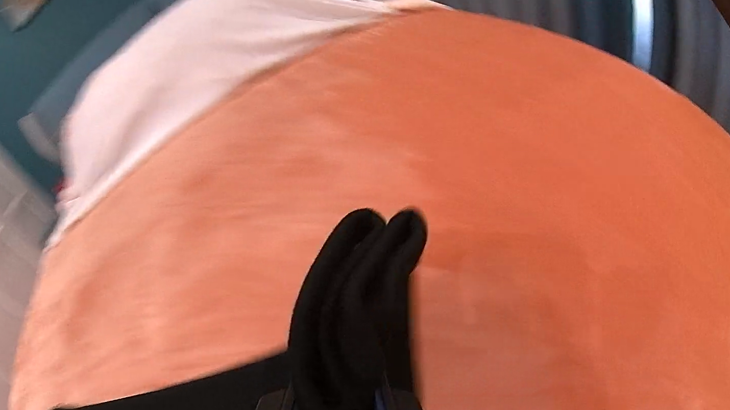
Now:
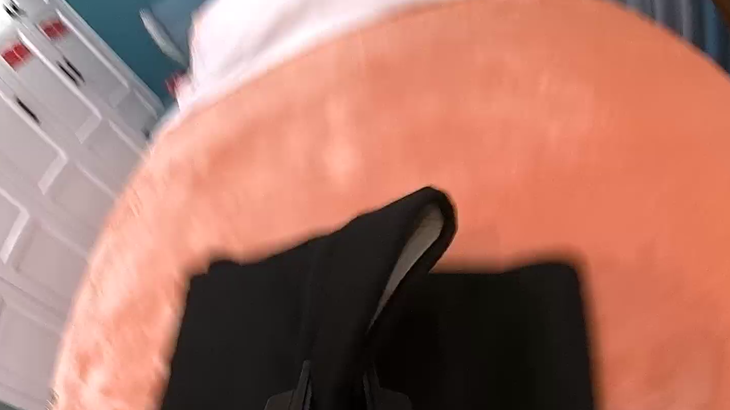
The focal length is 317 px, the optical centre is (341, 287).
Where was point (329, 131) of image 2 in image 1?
[142, 292]
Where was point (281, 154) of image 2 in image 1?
[111, 320]
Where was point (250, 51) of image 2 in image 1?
[107, 162]
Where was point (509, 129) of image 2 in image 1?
[294, 276]
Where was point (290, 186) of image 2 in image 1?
[116, 366]
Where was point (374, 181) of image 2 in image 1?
[169, 368]
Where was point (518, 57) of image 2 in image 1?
[333, 141]
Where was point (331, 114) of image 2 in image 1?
[147, 266]
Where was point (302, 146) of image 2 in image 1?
[124, 311]
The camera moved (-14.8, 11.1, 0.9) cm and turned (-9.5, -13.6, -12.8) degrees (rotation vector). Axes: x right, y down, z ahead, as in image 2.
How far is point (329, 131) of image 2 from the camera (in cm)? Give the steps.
Same point in image 1: (142, 292)
Lens distortion: too large to triangulate
Depth by eye ≈ 40.6 cm
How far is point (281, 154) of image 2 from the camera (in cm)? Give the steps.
Same point in image 1: (111, 320)
Lens distortion: too large to triangulate
Depth by eye ≈ 42.9 cm
